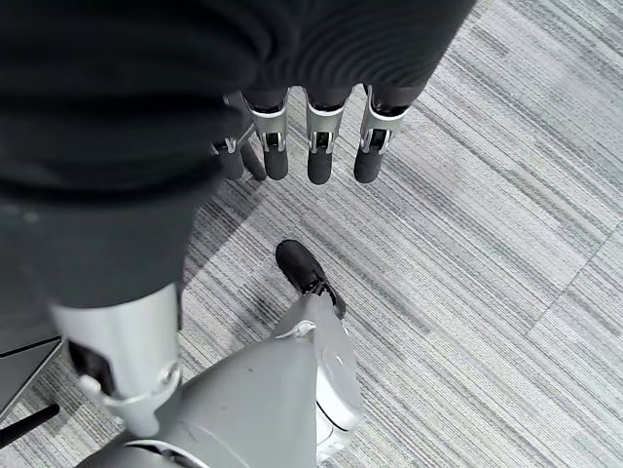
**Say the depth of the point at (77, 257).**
approx. 5.7 cm

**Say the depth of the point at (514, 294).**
approx. 57.3 cm

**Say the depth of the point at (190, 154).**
approx. 6.1 cm

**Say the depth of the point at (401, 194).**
approx. 60.7 cm

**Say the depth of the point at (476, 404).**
approx. 56.4 cm

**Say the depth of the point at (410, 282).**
approx. 59.1 cm

